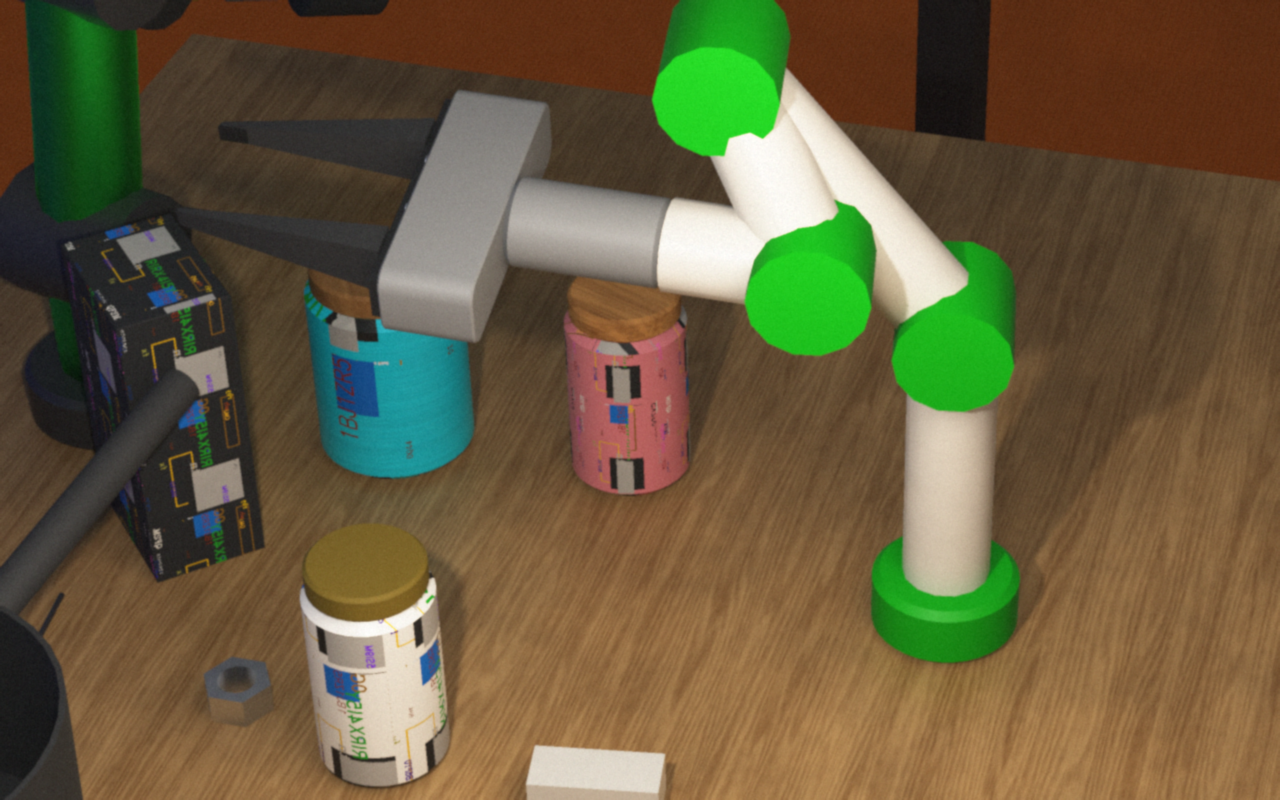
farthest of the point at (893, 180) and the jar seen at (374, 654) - The point at (893, 180).
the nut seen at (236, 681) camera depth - 5.1 ft.
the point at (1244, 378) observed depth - 5.8 ft.
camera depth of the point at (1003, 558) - 5.2 ft.
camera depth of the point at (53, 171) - 5.4 ft.
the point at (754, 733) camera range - 5.0 ft.
